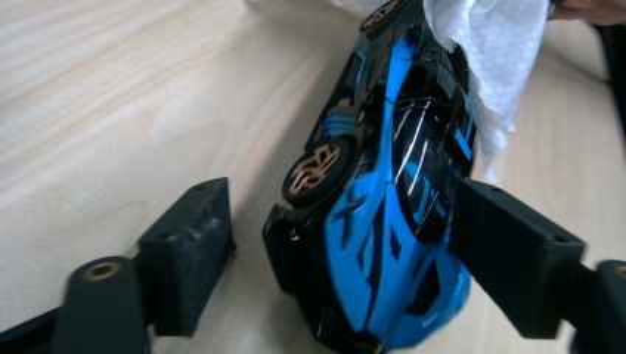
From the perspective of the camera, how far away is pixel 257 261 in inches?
4.12

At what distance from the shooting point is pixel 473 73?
0.325 ft

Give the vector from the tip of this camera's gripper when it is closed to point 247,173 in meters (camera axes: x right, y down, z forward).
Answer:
(-0.034, -0.009, 0.005)

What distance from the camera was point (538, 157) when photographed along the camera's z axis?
194mm

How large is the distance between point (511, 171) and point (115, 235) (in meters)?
0.189

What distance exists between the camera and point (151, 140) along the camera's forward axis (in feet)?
0.366

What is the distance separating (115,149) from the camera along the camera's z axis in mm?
106

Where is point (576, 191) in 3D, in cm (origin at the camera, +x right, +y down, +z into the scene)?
(15.8, 0.8, 19.1)

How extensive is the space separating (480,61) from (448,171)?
41 mm

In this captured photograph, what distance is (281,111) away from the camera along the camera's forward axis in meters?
0.139

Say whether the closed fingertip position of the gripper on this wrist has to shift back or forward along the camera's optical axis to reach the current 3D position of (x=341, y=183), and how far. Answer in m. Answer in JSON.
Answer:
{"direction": "back", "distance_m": 0.036}

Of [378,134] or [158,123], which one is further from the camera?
[158,123]

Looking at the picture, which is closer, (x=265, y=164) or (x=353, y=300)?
(x=353, y=300)

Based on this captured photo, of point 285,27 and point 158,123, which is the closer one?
point 158,123

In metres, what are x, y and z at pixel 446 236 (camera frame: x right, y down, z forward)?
(0.036, 0.016, 0.086)

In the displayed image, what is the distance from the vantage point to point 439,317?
0.084 m

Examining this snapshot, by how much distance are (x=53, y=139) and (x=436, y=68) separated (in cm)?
12.0

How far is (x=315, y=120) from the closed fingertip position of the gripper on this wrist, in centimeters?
4.5

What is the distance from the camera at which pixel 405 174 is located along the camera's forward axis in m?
0.080

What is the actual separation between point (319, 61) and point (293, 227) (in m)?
0.113

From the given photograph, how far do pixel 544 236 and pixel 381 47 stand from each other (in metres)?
0.073

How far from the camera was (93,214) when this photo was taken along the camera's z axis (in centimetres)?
9.4

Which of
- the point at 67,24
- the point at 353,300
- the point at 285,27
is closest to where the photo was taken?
the point at 353,300

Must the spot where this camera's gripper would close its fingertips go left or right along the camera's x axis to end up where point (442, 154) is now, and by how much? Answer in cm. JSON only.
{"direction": "right", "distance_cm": 2.6}

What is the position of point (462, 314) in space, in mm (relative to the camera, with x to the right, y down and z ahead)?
(57, 53, 122)

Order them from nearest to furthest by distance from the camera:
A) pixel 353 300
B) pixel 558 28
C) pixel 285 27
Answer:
pixel 353 300 → pixel 285 27 → pixel 558 28
